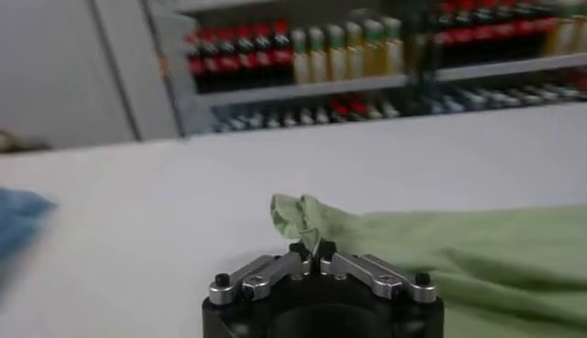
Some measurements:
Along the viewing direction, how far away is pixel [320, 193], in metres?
Seen from the camera, pixel [320, 193] lies at a depth of 0.382 metres.

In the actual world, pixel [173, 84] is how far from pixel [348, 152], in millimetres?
distance from pixel [173, 84] to pixel [348, 152] is roughly 1057 millimetres

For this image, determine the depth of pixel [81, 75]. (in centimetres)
The camera is separated from pixel [81, 75] by 187.4 centimetres.

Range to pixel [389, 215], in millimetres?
Pixel [389, 215] appears at a camera distance of 319 millimetres.

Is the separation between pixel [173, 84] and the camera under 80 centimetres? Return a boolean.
False

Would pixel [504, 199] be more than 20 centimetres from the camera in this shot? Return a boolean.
True

